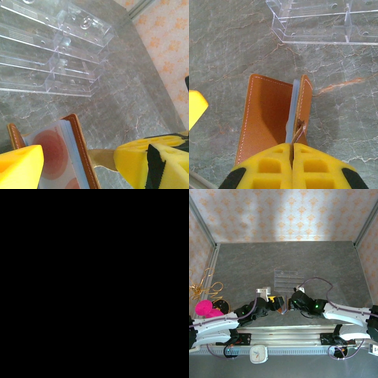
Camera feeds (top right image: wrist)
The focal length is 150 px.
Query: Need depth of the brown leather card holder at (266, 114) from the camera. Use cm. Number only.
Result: 16.8
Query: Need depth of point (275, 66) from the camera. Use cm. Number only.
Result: 23.7
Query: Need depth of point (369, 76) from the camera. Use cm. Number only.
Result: 16.4
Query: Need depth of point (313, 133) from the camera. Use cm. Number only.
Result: 18.9
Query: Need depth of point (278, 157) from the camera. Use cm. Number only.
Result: 7.3
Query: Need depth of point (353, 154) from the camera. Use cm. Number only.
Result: 16.1
